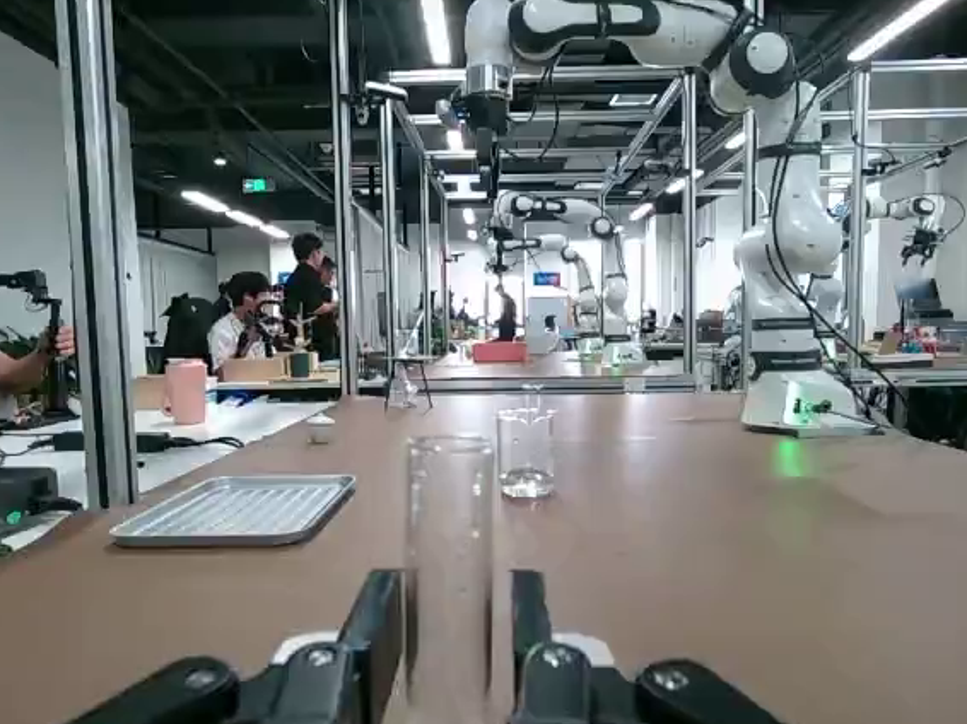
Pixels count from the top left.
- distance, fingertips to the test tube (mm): 24
